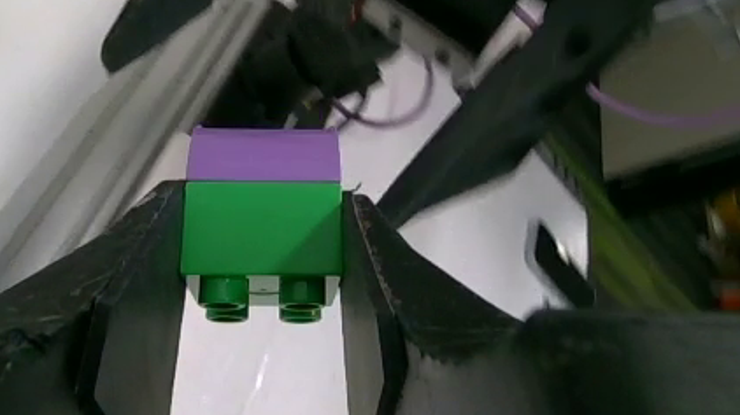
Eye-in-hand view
[INFO] length of the purple lego at pixel 265,156: 0.031 m
[INFO] distance between the purple lego at pixel 265,156 and the green lego at pixel 260,228: 0.015 m
